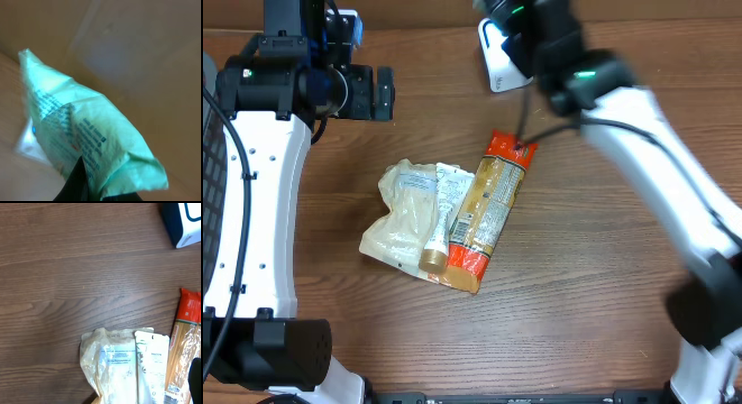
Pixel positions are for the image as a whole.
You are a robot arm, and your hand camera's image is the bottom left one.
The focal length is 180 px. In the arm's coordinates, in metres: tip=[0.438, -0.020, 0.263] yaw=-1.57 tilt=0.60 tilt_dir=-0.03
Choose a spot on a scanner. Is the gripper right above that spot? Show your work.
Scanner: pixel (193, 221)
Going straight down, the gripper lands at: (87, 341)
Offset right in the picture: about 0.186 m
Offset up in the picture: about 0.215 m
Picture right, in the arm's axes = (cos(yaw), sin(yaw)) = (cos(-1.57), sin(-1.57)) = (0.001, -1.000)
Picture up, in the arm's axes = (-sin(yaw), cos(yaw)) = (1.000, 0.001)
Move = offset right * picture right + offset up * picture up = 0.186 * (0.001, -1.000) + 0.215 * (1.000, 0.001) = (0.215, -0.186) m
Goal = tip + move = (0.438, -0.020) + (0.215, -0.186) = (0.653, -0.206) m
Distance to move = sqrt(0.215^2 + (-0.186)^2) = 0.284 m
Lined up (within 0.02 m)? 0.284 >= 0.02, so no
